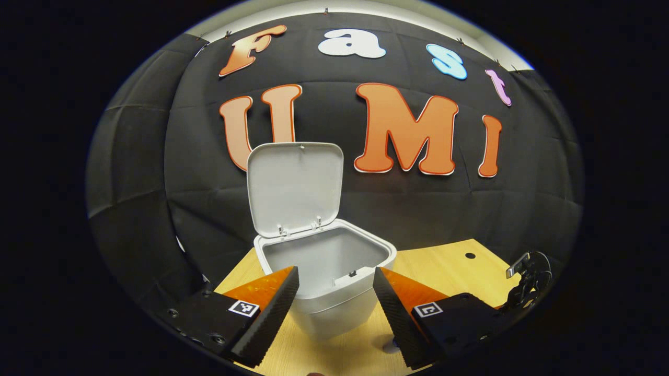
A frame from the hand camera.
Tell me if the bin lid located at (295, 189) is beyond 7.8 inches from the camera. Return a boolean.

True

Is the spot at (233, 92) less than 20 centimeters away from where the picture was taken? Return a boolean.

False

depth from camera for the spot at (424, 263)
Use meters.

About 0.544 meters.

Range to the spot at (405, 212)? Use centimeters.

About 55.8 centimeters.

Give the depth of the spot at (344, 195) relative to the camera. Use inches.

About 21.0 inches.

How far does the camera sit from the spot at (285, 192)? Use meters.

About 0.330 meters.

